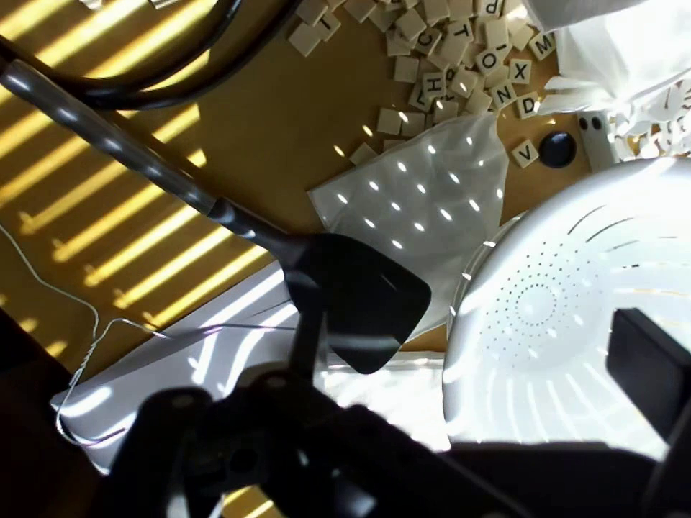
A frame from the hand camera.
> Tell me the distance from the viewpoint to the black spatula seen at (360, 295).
41.7 cm
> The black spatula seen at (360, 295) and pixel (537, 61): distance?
23.9 cm
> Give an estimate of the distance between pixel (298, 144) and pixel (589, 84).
22.9 cm
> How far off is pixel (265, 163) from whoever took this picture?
41.8 cm
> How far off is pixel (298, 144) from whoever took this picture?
41.8 cm
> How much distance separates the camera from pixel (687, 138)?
42.8 cm
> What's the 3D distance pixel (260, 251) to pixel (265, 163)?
7.1 cm
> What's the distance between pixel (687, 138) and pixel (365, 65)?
27.4 cm
